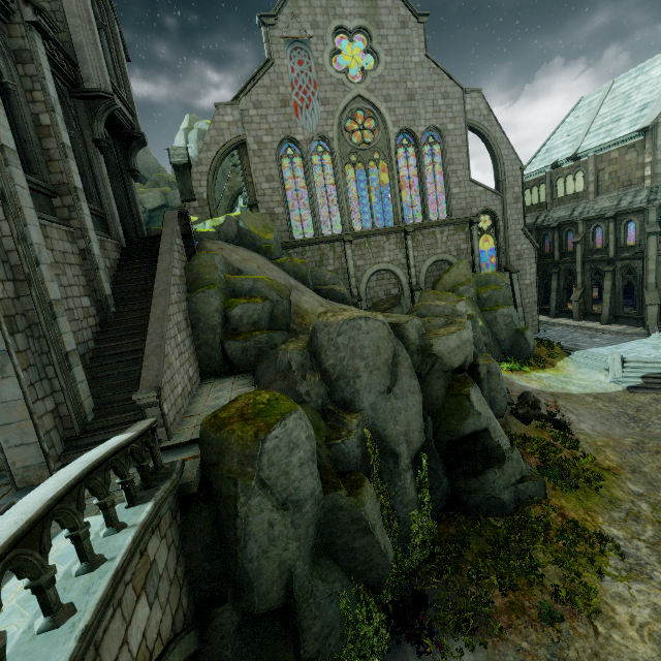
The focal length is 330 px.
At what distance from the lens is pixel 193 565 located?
6430 mm

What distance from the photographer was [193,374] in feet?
40.0

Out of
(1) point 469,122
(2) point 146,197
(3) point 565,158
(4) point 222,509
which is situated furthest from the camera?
(2) point 146,197

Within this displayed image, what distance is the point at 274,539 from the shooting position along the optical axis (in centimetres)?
681

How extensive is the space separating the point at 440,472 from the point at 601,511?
5.73 m

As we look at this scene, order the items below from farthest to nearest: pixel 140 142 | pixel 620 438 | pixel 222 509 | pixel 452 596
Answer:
pixel 140 142, pixel 620 438, pixel 452 596, pixel 222 509

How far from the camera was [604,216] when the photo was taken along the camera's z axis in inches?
1048

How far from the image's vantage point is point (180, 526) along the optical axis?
6.50 meters

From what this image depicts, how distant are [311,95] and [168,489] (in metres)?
25.5

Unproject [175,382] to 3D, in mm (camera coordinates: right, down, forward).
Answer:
(-4586, 1539, 9750)

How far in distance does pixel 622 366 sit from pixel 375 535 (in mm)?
21094

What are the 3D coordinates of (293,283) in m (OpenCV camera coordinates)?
(-1.94, -2.48, 17.47)

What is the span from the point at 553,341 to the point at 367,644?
24.1 meters

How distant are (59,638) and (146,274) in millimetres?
11974

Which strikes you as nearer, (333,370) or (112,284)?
(333,370)

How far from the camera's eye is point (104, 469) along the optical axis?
4633 millimetres

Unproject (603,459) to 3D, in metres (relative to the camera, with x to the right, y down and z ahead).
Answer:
(11.67, 5.49, 14.12)

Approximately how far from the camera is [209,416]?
8.01m

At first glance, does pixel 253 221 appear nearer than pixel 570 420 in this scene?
No

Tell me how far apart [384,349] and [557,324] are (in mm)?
28405

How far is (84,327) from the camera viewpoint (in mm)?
9906

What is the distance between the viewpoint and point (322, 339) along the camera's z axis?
406 inches

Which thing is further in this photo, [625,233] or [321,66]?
[625,233]
